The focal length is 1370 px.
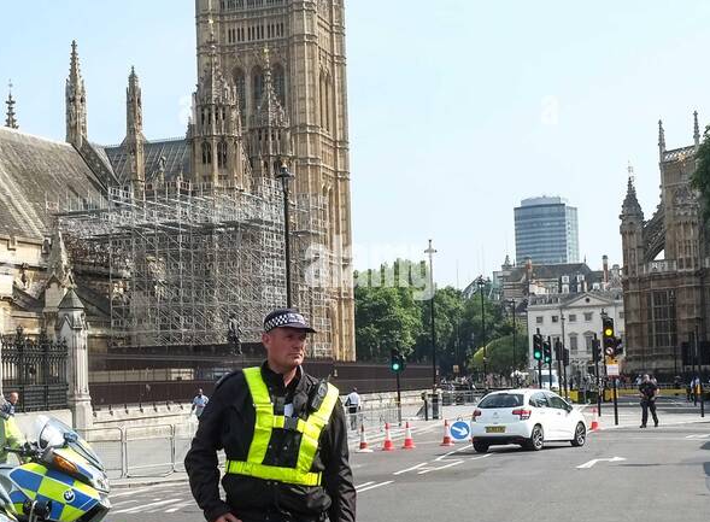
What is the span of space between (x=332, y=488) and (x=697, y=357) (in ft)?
218

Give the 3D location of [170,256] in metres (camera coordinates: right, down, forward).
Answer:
(-9.84, -0.24, 73.08)

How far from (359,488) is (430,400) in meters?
41.8

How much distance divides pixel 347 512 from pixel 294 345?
2.48 feet

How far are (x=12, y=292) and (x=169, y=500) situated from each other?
41309 millimetres

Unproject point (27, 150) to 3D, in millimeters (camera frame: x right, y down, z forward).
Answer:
(-18883, -6358, 79281)

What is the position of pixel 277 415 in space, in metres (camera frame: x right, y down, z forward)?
(-0.32, 0.64, 5.65)

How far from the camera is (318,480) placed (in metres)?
5.73

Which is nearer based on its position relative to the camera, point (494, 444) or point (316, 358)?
point (494, 444)

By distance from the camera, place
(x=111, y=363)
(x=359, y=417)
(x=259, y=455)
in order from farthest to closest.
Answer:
(x=111, y=363) → (x=359, y=417) → (x=259, y=455)

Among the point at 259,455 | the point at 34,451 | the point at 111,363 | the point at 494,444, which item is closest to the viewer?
the point at 259,455

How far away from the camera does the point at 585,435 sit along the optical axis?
3132cm

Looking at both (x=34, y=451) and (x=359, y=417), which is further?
(x=359, y=417)

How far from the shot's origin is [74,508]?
10.3 m

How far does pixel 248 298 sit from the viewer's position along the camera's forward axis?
2785 inches

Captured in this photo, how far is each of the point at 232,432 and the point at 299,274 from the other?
73363 mm

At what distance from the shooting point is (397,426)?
48017 mm

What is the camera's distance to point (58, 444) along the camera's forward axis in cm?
1058

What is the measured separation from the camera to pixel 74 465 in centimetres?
1038

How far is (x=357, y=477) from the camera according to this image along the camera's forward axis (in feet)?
73.1

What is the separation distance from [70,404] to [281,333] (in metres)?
28.9

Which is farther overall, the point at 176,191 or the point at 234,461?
the point at 176,191

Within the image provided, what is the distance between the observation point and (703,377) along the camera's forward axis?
203 feet
